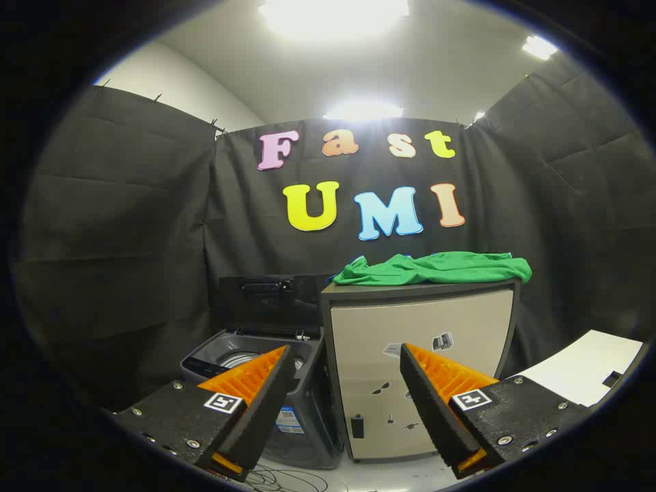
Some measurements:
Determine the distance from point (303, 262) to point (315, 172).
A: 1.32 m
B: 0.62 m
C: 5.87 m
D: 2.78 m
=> B
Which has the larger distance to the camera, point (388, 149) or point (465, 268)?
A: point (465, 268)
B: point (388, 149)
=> B
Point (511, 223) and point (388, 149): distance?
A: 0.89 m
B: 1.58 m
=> A
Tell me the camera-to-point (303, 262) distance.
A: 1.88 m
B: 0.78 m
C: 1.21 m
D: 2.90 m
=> C
